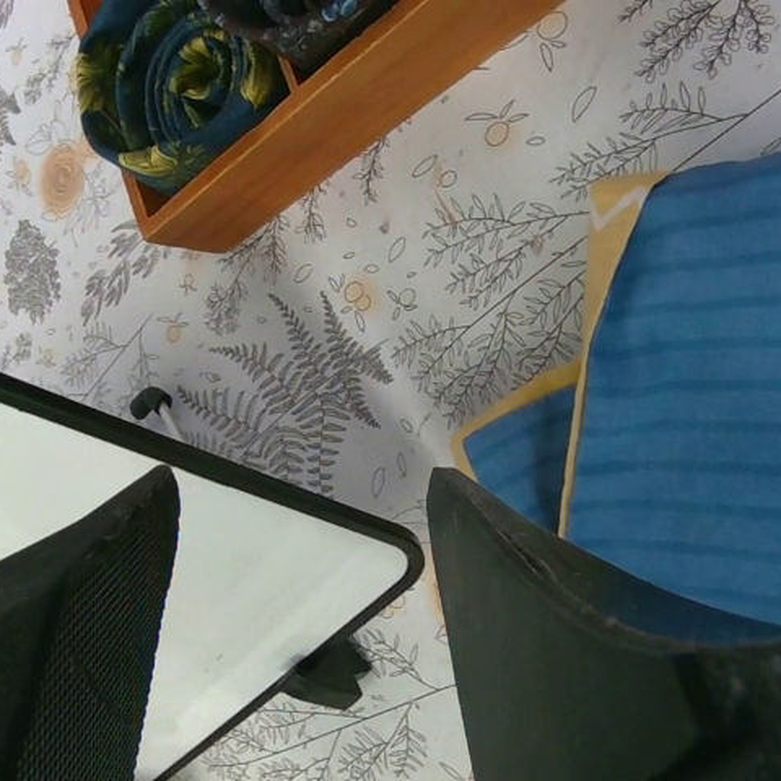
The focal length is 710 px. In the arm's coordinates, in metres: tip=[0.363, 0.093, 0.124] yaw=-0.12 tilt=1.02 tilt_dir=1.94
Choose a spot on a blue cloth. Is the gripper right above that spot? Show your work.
Blue cloth: pixel (778, 497)
Spot straight below the gripper: (494, 447)
Error right in the image ≈ 0.077 m
Error up in the image ≈ -0.009 m
Image right, in the arm's axes = (cos(yaw), sin(yaw)) = (cos(-0.12), sin(-0.12)) = (0.993, -0.120)
Image up, in the arm's axes = (-sin(yaw), cos(yaw)) = (0.120, 0.993)
Move = error right × image right + error up × image up = 0.077 × (0.993, -0.120) + (-0.009) × (0.120, 0.993) = (0.075, -0.018) m
New position = tip + move = (0.363, 0.093) + (0.075, -0.018) = (0.438, 0.075) m
Distance to move = √(0.075² + (-0.018)²) = 0.077 m
Lined up (within 0.02 m)? 0.077 ≥ 0.02, so no
